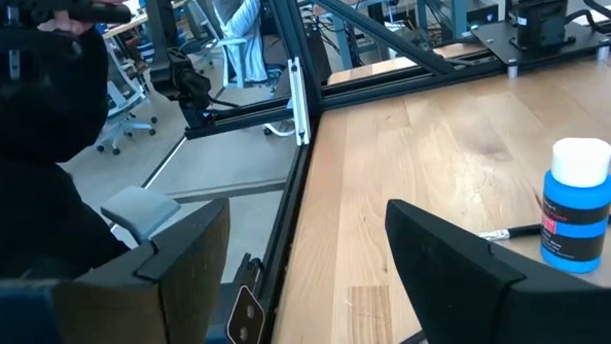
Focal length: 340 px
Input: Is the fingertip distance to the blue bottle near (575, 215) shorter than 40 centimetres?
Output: Yes.
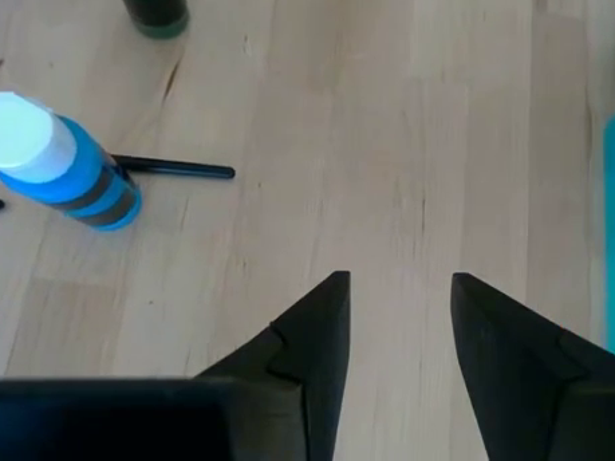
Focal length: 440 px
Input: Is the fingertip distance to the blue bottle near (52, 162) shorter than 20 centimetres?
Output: Yes.
